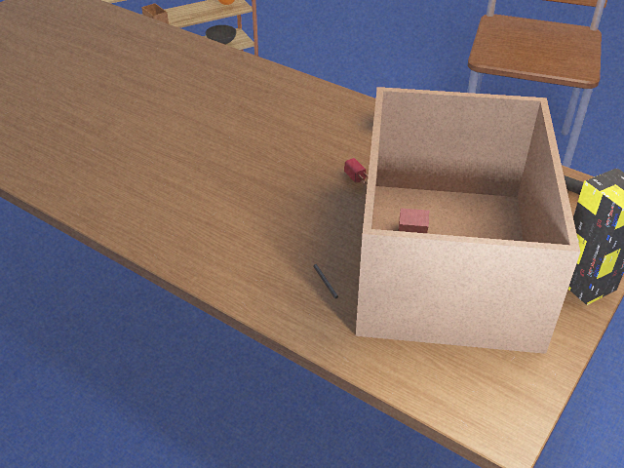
The real-world distance between pixel <369, 327> and the box at <600, 237> is approximately 0.39 m.
Between the block at <413, 220> and the box at <600, 237>, the one that comes first in depth is the box.
Seen from the camera, pixel <449, 136> lies at a depth of 1.38 m.
From the viewpoint of this photo, the plug at <355, 171> is 1.47 m away.
Looking at pixel <613, 326> and pixel <530, 115>, the one further back is pixel <613, 326>.
